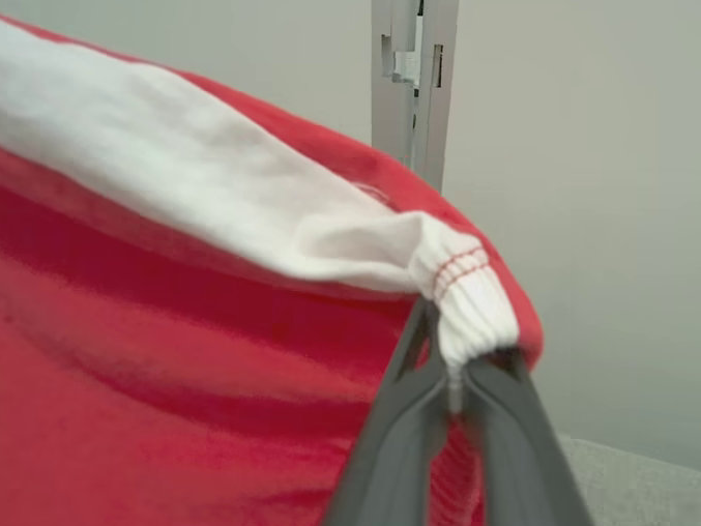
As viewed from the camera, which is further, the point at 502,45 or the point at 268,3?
the point at 268,3

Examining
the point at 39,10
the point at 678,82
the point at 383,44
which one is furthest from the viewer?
the point at 39,10

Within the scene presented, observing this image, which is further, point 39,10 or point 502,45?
point 39,10

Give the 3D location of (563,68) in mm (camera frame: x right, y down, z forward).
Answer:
(169, -155, 385)

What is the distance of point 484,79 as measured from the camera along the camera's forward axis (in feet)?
1.372

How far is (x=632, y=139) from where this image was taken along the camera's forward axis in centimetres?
38.1

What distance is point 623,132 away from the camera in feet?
1.255

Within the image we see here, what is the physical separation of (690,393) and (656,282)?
12.6cm

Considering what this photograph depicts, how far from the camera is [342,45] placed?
1.529 ft

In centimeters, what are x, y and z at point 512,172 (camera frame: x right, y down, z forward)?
(14.4, -8.1, 43.9)

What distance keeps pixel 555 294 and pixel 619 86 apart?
196 millimetres

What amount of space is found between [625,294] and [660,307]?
3.2cm

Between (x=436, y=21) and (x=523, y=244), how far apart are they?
210 mm

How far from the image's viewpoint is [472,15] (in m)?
0.402

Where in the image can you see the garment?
[33, 327]

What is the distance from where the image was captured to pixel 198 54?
537 millimetres

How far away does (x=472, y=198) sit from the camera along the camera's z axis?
0.466 meters

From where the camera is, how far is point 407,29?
1.417 ft
